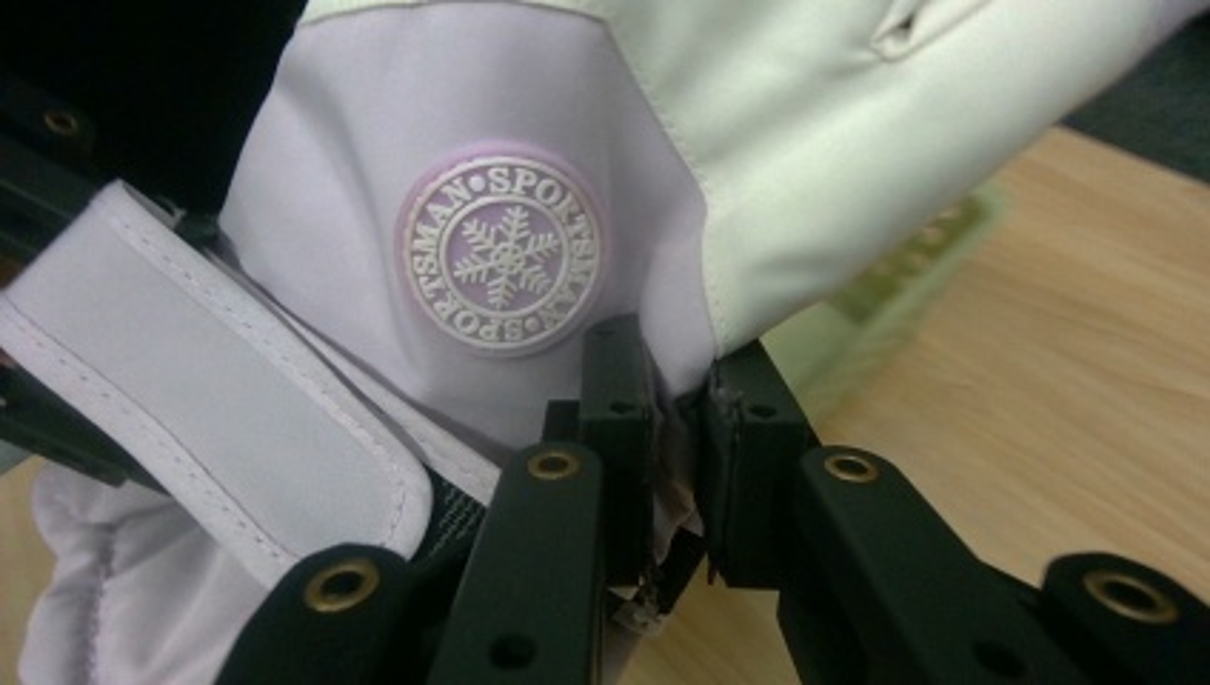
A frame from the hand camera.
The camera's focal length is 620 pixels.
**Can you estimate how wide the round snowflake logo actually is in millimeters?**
28 millimeters

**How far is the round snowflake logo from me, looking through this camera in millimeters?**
90 millimeters

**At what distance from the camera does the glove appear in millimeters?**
88 millimeters

